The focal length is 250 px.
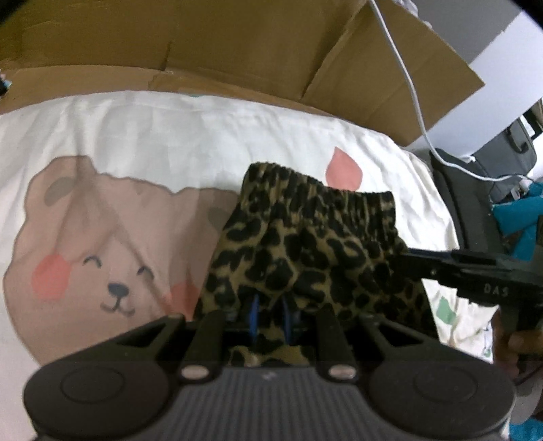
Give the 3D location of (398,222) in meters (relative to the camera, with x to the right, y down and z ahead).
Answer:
(0.164, -0.013, 0.294)

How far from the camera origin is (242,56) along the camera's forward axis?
27.0 cm

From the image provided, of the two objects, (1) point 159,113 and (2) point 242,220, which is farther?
(1) point 159,113

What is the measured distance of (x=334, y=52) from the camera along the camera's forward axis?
0.832 ft

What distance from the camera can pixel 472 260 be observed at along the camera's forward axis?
0.177 m

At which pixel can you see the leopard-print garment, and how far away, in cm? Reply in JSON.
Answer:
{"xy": [305, 244], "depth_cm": 19.5}

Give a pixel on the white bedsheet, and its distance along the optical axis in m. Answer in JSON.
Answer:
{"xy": [152, 136], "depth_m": 0.212}

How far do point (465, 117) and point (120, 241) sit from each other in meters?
0.593

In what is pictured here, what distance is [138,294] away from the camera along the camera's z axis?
0.549ft

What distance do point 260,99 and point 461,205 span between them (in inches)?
14.18

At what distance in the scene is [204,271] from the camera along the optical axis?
0.607 feet

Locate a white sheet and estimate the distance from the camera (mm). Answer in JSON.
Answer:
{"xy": [189, 136], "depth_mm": 227}

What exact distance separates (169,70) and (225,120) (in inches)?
5.54

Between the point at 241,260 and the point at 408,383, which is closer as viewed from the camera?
the point at 408,383

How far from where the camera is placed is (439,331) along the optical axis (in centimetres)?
26.1

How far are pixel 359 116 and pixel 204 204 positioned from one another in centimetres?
29.5

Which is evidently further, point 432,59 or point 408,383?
point 432,59

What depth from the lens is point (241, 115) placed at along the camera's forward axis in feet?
0.864

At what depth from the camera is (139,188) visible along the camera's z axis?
194 mm

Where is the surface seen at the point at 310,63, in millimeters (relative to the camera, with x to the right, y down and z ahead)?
(54, -224, 278)
